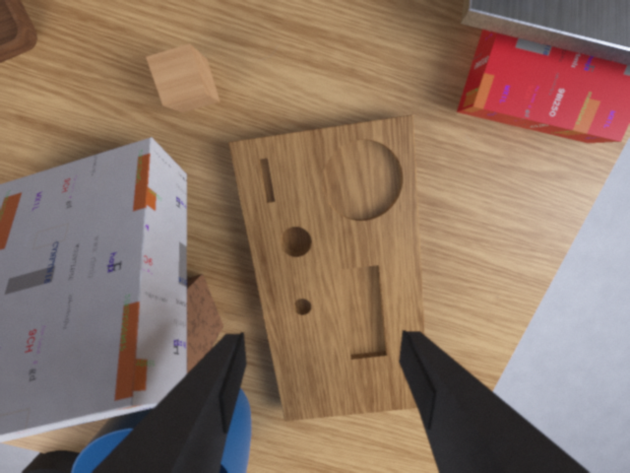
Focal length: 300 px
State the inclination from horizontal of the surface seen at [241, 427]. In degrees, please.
Roughly 85 degrees.
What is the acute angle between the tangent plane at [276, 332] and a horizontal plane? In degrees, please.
Roughly 0 degrees.
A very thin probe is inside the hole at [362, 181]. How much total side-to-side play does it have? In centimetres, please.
Roughly 5 cm.
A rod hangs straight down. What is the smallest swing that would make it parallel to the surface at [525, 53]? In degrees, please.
Roughly 90 degrees.
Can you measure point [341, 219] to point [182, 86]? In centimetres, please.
Roughly 12 cm.
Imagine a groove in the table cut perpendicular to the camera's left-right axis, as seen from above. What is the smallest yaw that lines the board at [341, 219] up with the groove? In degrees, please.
Roughly 12 degrees.
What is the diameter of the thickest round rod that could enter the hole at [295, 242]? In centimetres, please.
Roughly 2 cm.
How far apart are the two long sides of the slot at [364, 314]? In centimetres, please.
Roughly 3 cm.
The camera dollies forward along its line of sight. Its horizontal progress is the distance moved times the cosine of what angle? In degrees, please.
Roughly 75 degrees.
